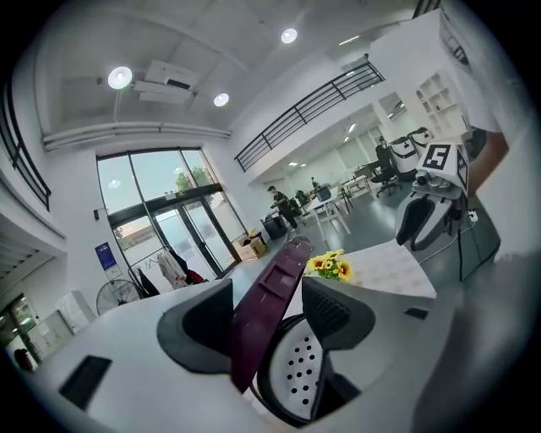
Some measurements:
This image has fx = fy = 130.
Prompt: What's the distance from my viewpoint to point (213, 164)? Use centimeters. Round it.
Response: 434 centimeters

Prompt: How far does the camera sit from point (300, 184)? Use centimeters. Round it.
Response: 672 centimeters

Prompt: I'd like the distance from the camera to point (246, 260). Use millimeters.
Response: 3829 millimeters

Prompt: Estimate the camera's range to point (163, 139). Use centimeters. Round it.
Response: 290 centimeters

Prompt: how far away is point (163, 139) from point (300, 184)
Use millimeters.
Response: 6319 millimeters

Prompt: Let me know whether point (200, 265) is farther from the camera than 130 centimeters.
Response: Yes

